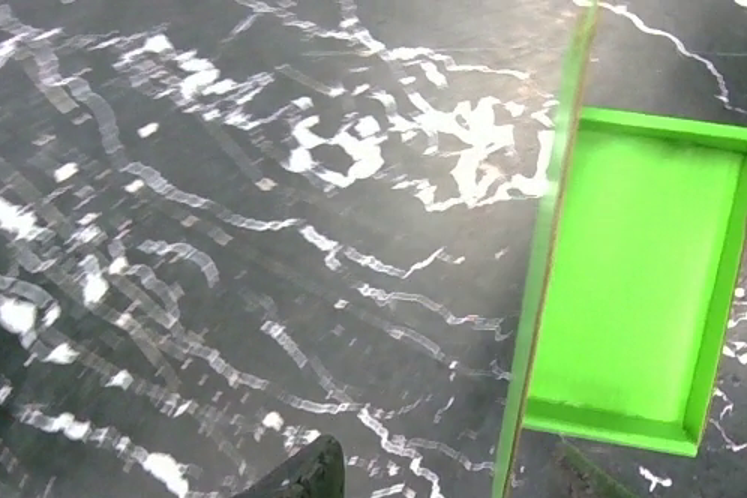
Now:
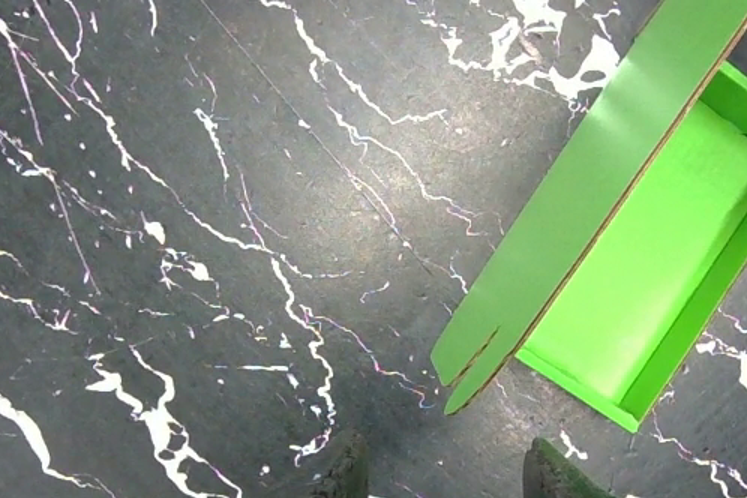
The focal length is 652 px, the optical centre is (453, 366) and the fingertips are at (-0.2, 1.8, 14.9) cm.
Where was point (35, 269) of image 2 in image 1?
[208, 474]
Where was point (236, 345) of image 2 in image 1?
[359, 483]
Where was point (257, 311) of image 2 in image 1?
[364, 452]
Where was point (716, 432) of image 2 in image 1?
out of view
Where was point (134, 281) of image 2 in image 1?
[272, 461]
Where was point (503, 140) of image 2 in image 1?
[498, 252]
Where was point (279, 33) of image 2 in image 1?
[295, 246]
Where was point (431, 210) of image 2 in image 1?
[461, 332]
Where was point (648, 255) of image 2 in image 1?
[652, 291]
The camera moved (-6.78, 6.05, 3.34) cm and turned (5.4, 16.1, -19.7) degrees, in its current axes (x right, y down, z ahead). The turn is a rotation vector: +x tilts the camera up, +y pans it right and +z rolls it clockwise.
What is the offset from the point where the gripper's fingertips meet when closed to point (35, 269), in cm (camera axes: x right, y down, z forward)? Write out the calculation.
In image 1: (208, 474)
Lens distortion: small
With the camera's turn undone = (208, 474) rotated by (-5.4, -16.1, 19.7) degrees = (-76, 420)
Shift in y = 420 - 269 = 151 px
Pixels from centre = 420 - 366 = 54 px
Depth = (focal length * move down - pixels from centre * move ahead) / shift = (652 * 6.05 - 54 * 3.34) / 151 = (3944.6 - 180.36) / 151 = 3764.24 / 151 = 24.9 cm
Right of the camera ≈ -16.2 cm
Down from the camera ≈ -3.8 cm
Offset = (right, down, depth) - fingertips = (-16.2, -3.8, 24.9) - (-0.2, 1.8, 14.9) = (-16.0, -5.6, 10.0) cm
Between the fingers? no
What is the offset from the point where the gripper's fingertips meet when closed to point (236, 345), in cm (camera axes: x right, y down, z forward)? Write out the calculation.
In image 1: (359, 483)
Lens distortion: small
With the camera's turn undone = (359, 483) rotated by (-5.4, -16.1, 19.7) degrees = (107, 484)
Shift in y = 484 - 345 = 139 px
Pixels from centre = 484 - 366 = 118 px
Depth = (focal length * move down - pixels from centre * move ahead) / shift = (652 * 6.05 - 118 * 3.34) / 139 = (3944.6 - 394.12) / 139 = 3550.48 / 139 = 25.5 cm
Right of the camera = (x - centre x) * depth / focal length = (236 - 453) * 25.5 / 652 = -8.5 cm
Down from the camera = (y - centre y) * depth / focal length = (345 - 366) * 25.5 / 652 = -0.8 cm
Offset = (right, down, depth) - fingertips = (-8.5, -0.8, 25.5) - (-0.2, 1.8, 14.9) = (-8.3, -2.6, 10.6) cm
Between the fingers? no
